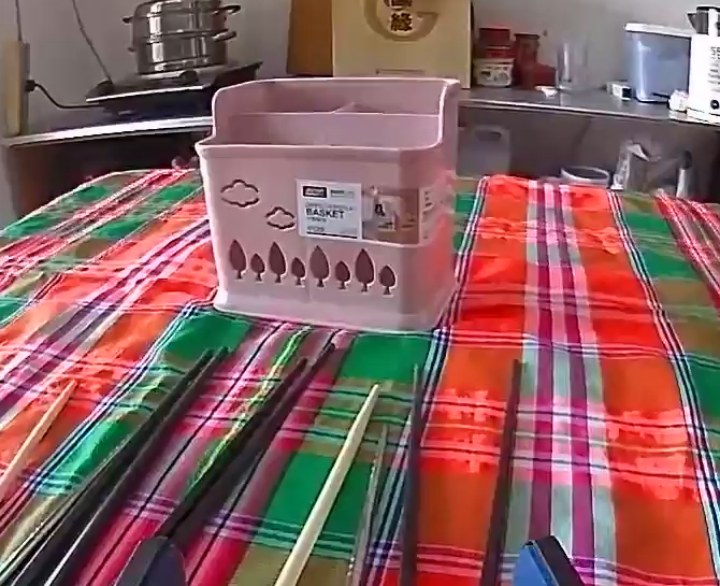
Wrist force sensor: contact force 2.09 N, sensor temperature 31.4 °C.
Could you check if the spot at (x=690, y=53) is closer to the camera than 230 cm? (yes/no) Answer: Yes
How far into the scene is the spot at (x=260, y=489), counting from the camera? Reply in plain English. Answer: Looks like 26.4 cm.
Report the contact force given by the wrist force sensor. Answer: 2.09 N
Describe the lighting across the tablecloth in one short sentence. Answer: Bright light falls on parts of the tablecloth, making some of the red areas look washed out.
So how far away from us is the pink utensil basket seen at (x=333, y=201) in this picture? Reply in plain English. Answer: Roughly 37.2 cm.
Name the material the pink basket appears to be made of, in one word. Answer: Plastic
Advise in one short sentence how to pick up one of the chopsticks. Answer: Close the gripper gently around the middle of a single chopstick so that it stays balanced and its neighbors aren't disturbed.
